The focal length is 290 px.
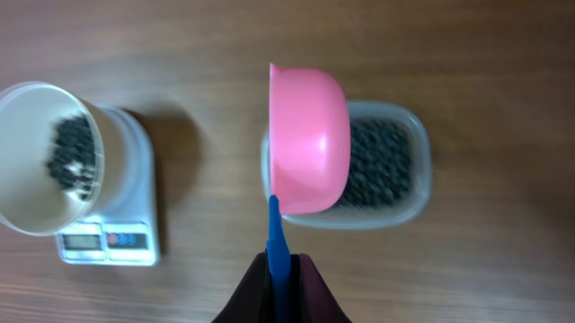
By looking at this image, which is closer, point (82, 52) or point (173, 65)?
point (173, 65)

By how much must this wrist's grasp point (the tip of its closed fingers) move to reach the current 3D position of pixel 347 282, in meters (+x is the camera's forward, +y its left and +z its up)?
(0.261, -0.077, -0.114)

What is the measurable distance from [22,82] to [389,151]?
0.545 meters

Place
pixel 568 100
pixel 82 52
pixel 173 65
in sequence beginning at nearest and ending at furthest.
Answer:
pixel 568 100 < pixel 173 65 < pixel 82 52

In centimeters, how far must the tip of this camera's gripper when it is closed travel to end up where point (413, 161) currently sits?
23.8

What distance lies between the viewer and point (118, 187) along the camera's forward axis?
0.351 meters

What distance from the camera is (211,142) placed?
388mm

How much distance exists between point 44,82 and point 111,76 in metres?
0.119

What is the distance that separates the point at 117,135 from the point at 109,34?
0.175m

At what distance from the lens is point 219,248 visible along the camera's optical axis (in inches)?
15.24

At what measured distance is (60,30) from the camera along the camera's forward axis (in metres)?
0.433

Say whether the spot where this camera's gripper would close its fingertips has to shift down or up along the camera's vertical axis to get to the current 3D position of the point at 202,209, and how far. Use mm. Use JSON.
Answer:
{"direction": "down", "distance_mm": 30}

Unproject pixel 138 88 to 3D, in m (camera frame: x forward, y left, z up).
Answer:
(0.409, 0.205, 0.103)

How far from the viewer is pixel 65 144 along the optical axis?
0.381 meters

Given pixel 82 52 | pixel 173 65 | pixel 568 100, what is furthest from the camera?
pixel 82 52

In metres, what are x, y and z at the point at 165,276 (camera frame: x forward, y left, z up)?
(0.403, 0.165, -0.161)

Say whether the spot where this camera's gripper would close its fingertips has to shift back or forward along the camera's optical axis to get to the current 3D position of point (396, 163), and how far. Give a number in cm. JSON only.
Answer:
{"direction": "forward", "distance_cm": 20.7}

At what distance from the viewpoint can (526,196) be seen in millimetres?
317

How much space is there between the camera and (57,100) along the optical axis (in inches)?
13.44

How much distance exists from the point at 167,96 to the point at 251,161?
149 millimetres

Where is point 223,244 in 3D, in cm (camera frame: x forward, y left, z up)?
(38.6, 8.1, -11.1)

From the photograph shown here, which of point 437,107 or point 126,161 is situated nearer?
point 437,107

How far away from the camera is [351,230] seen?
13.94 inches

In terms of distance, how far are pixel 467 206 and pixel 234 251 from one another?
0.941 ft

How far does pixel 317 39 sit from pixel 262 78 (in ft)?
0.275

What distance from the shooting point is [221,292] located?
0.387 meters

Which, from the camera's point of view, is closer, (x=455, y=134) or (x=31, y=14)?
(x=455, y=134)
